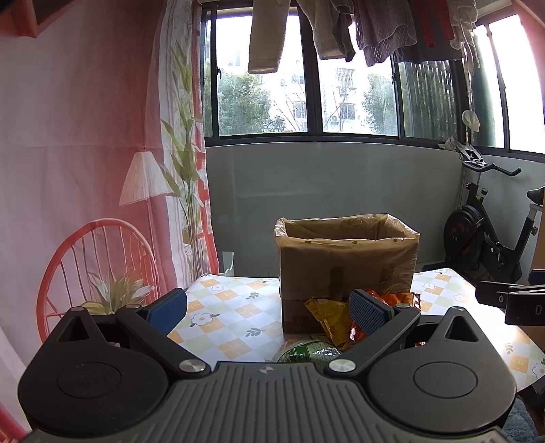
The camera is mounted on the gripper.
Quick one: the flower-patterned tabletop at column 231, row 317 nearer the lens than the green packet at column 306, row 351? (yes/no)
No
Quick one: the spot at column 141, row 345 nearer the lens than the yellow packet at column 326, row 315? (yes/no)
Yes
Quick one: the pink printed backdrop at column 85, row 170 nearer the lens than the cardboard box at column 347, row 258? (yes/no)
Yes
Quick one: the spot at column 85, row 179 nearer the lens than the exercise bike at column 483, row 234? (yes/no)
Yes
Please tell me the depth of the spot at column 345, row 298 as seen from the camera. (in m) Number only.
0.503
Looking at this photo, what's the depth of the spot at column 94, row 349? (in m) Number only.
0.058
